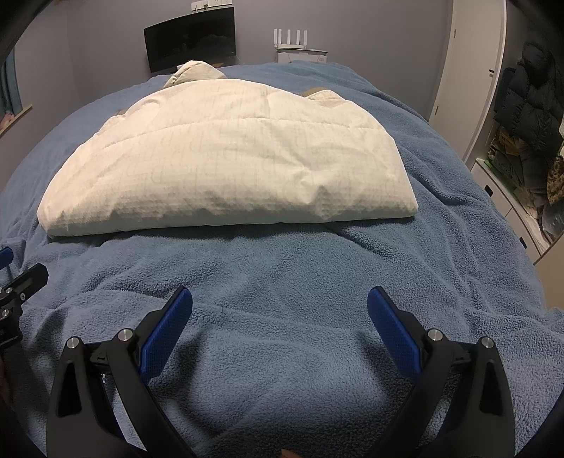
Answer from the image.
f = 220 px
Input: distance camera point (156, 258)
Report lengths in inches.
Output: Around 7.5 in.
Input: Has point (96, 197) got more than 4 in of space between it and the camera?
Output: Yes.
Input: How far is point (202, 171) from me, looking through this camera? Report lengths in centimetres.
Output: Around 19.7 cm.
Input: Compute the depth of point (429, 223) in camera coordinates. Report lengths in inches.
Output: Around 9.2 in.
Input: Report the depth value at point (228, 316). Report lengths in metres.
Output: Around 0.154 m.
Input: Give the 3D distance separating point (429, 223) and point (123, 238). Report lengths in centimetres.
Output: Around 37.3 cm.
